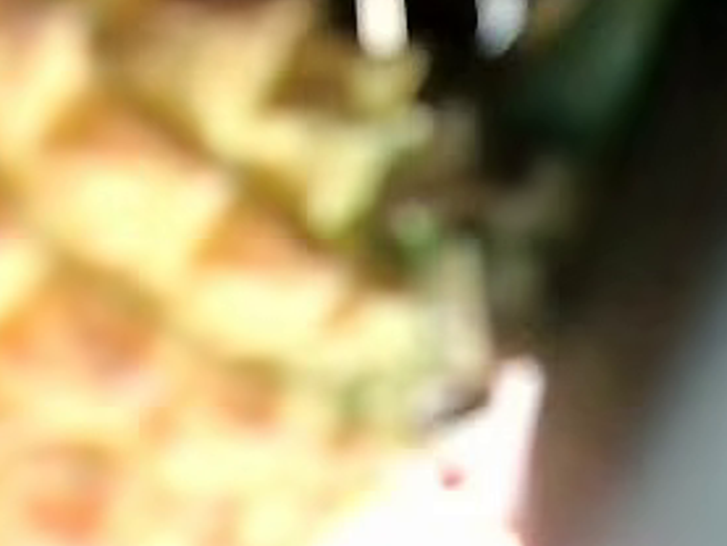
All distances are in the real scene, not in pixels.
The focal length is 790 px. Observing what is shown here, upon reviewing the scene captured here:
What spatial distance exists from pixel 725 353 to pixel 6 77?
0.063 metres

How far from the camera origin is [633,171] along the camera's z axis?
72 millimetres

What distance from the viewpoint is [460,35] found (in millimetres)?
85

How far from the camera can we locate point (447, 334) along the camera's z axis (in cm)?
8.7

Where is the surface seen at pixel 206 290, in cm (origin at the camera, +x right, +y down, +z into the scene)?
(-1.3, 0.1, 7.5)

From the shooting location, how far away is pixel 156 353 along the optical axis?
0.075m

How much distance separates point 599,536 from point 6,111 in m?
0.072

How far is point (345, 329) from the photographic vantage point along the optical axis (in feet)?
0.263

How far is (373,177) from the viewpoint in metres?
0.080

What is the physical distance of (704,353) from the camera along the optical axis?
0.215ft

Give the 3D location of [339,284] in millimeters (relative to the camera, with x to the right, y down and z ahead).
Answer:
(-2, 1, 79)

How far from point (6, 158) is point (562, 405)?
5.8 cm

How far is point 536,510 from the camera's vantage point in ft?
0.319

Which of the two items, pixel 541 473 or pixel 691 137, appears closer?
pixel 691 137

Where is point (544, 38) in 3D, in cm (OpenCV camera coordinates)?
(1.9, -2.5, 8.2)

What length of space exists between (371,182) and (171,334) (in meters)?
0.023

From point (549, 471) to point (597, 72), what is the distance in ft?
0.151

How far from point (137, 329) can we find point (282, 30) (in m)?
0.029

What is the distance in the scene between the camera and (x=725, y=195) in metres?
0.059
